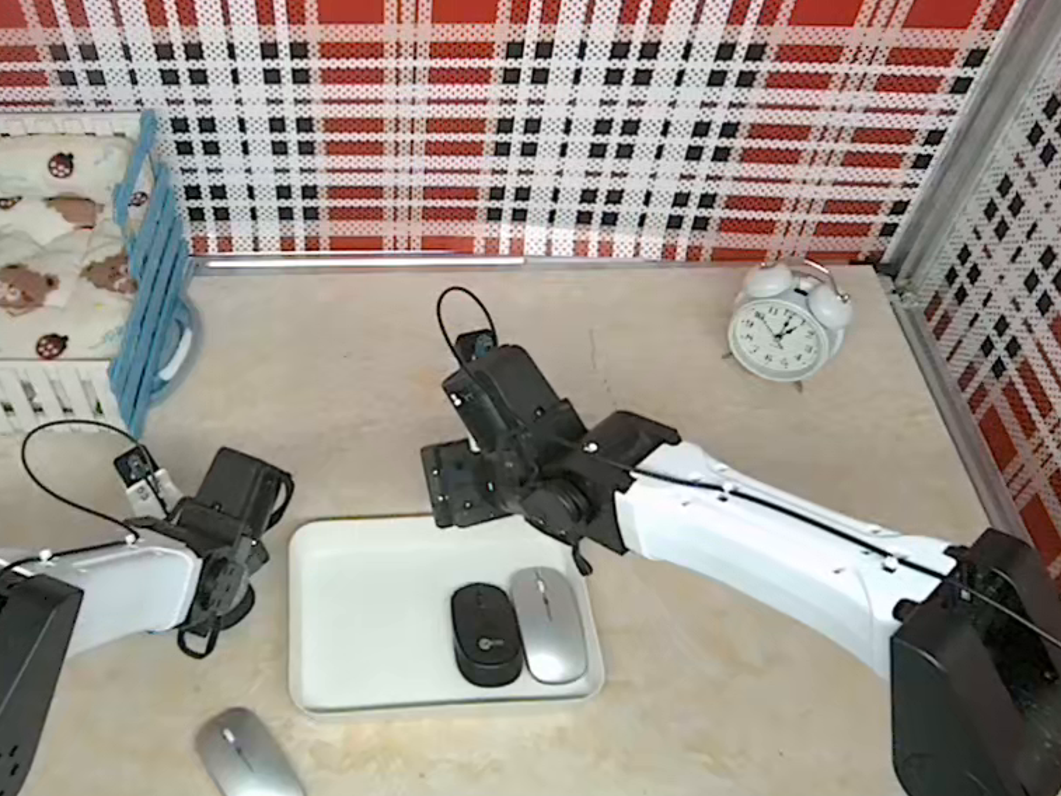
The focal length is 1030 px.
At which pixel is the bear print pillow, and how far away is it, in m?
(73, 182), 1.095 m
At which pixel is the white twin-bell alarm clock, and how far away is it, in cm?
(788, 325), 106.5 cm
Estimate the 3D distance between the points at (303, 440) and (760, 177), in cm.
61.5
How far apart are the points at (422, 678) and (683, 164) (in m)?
0.659
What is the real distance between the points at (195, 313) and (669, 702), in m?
0.654
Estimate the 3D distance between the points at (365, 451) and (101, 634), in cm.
52.6
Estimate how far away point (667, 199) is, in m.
1.225
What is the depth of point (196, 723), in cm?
88.8
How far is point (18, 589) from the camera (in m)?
0.534
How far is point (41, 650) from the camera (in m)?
0.494
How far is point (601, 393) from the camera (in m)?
1.116
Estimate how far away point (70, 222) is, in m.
1.153
